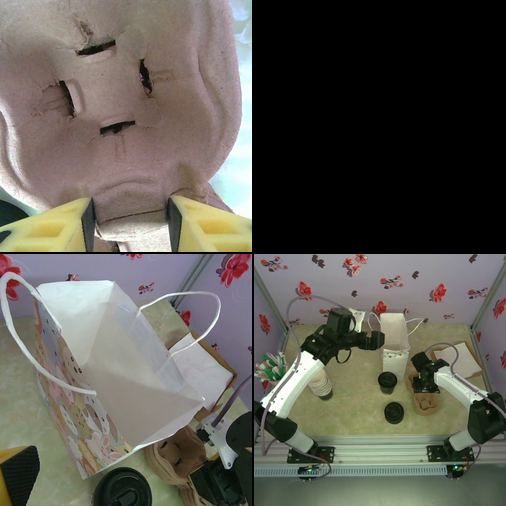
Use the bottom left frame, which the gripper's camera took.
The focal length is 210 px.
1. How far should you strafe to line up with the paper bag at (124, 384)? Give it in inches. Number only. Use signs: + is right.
-1.0
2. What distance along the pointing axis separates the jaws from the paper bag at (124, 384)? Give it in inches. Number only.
10.0
